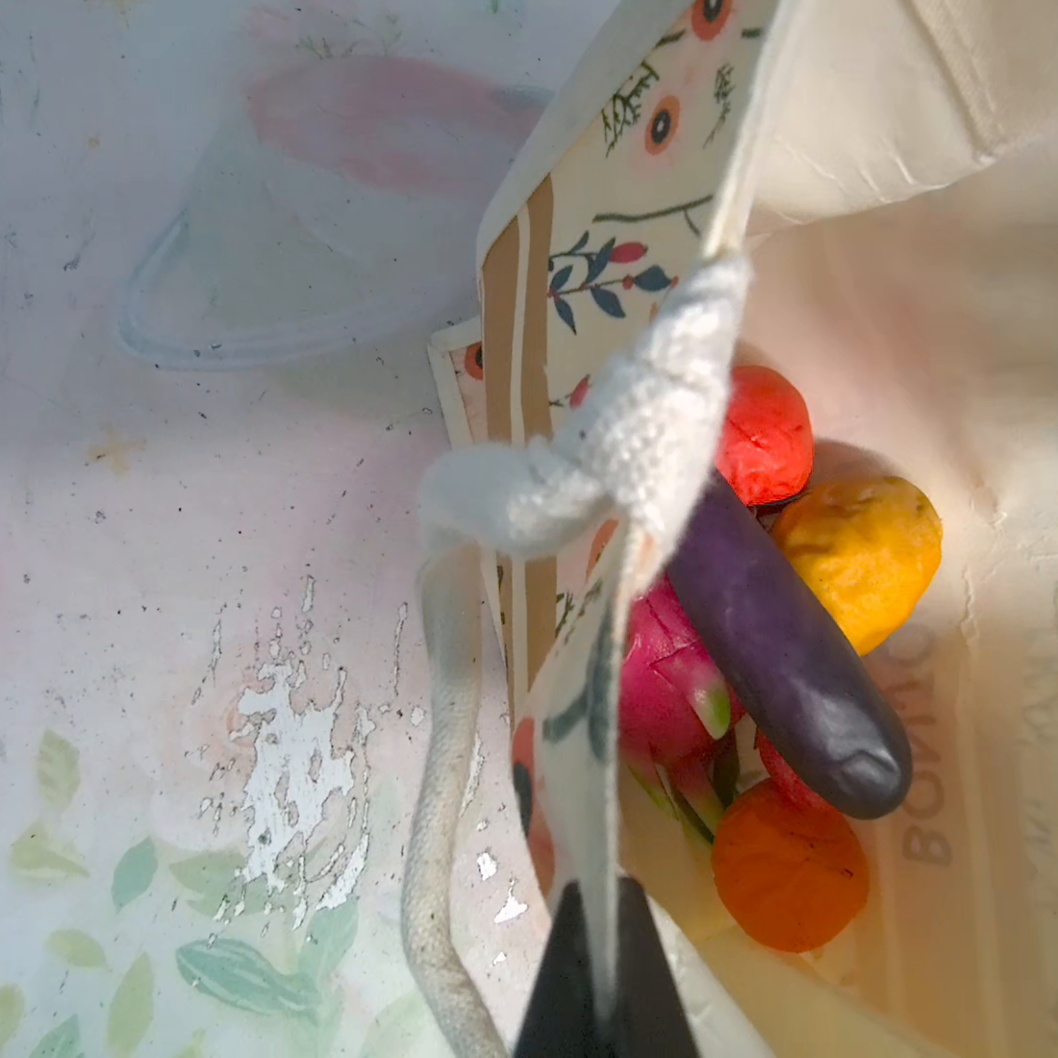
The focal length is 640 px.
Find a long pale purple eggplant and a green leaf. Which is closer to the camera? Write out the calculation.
Long pale purple eggplant: at (792, 667), depth ≈ 22.8 cm
Green leaf: at (132, 1007), depth ≈ 28.3 cm
Comparison: 22.8 < 28.3
Closer to the camera: long pale purple eggplant
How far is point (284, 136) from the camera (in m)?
0.34
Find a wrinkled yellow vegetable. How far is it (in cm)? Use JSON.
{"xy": [856, 535], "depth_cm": 26.8}
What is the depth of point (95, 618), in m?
0.30
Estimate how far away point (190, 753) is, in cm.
30.1
